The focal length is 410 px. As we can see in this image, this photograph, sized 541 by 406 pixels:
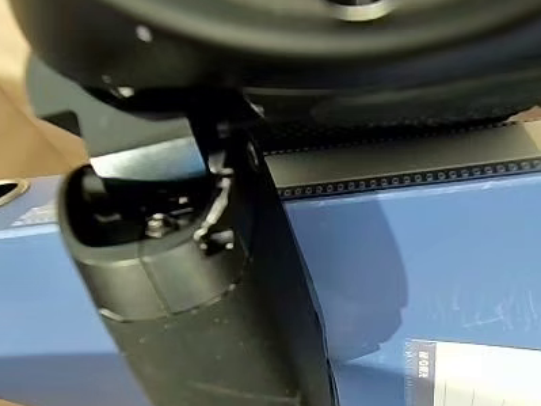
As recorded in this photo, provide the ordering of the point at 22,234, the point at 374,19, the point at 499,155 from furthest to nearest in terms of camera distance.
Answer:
the point at 22,234 → the point at 499,155 → the point at 374,19

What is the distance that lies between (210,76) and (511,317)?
8.1cm

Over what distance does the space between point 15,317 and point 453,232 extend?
129mm

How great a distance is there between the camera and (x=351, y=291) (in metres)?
0.09

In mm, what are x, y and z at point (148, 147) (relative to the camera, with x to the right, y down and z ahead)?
(-18, -8, 66)

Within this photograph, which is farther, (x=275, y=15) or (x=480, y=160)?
(x=480, y=160)

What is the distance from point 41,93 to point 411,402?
0.12m

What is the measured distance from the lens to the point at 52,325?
0.13m

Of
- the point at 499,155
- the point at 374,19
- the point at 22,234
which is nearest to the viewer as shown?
the point at 374,19

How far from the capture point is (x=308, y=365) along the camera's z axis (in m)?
0.07

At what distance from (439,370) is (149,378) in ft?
0.25

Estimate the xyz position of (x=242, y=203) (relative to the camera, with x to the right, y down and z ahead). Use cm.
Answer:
(-0.4, 0.0, 6.2)

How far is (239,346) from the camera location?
2.44 inches

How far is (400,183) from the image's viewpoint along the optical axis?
0.08 meters

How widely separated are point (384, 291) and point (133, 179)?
58 millimetres

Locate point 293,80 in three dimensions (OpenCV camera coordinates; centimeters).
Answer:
(0.3, -1.5, 5.5)

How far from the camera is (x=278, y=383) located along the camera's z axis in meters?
0.07

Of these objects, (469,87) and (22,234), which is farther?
(22,234)

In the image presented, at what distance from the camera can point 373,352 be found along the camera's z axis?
10.4cm

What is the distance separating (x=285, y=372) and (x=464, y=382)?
0.07 metres

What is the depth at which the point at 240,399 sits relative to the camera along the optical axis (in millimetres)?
67

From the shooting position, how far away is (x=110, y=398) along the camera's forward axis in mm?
161

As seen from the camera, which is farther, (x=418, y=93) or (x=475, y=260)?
(x=475, y=260)
